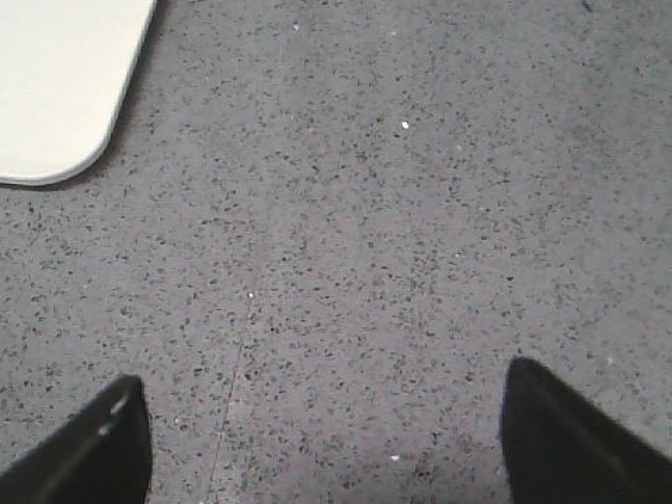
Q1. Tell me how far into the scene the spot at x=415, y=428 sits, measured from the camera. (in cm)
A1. Approximately 29.3 cm.

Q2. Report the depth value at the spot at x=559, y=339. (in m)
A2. About 0.316 m from the camera.

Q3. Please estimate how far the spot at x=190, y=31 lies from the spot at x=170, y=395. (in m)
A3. It's about 0.226 m.

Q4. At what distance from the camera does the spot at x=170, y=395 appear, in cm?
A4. Approximately 29.7 cm.

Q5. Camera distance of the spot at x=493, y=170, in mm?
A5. 364 mm, roughly.

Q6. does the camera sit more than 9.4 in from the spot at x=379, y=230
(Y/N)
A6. Y

